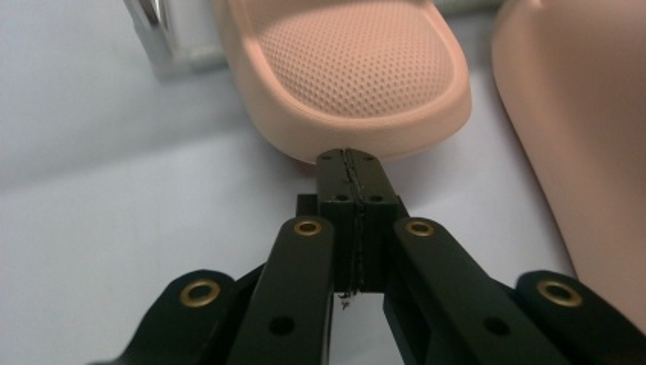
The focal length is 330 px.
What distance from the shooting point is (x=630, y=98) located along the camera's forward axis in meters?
0.101

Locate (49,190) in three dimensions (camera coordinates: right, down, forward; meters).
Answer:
(-0.116, 0.003, 0.139)

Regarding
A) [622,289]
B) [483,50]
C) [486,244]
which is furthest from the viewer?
[483,50]

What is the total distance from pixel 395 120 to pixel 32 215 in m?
0.148

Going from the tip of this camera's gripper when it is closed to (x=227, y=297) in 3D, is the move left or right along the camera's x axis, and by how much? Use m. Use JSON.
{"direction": "left", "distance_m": 0.027}

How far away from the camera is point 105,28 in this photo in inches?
7.39

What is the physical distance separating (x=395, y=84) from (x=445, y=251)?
77 millimetres

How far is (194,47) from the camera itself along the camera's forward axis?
0.176m

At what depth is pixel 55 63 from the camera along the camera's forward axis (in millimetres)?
174

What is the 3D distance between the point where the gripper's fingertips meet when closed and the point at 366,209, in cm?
3.1

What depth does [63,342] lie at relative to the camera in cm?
11.2

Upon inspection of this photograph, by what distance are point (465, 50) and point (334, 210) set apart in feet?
0.498

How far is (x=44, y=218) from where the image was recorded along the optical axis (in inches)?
5.24

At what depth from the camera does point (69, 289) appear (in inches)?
4.73

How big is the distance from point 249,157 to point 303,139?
4.6 centimetres

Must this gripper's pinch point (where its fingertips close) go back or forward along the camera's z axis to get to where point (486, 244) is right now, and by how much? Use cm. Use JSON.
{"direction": "forward", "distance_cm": 2.0}

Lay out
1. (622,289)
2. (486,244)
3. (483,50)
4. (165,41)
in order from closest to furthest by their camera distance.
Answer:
(622,289)
(486,244)
(165,41)
(483,50)

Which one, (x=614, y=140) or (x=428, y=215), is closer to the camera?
(x=614, y=140)

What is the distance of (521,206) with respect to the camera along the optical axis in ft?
0.460

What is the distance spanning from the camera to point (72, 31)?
0.612ft

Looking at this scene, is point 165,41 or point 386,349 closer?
point 386,349

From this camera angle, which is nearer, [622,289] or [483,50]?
[622,289]

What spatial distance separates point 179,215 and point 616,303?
6.17 inches

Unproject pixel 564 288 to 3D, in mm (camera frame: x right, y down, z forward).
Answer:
(44, 19, 60)

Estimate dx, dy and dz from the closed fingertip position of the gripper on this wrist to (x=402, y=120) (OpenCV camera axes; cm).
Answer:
(1.6, -2.2, -0.3)

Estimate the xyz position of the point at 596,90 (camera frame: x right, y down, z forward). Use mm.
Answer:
(93, -31, 112)

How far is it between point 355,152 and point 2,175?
15.3cm
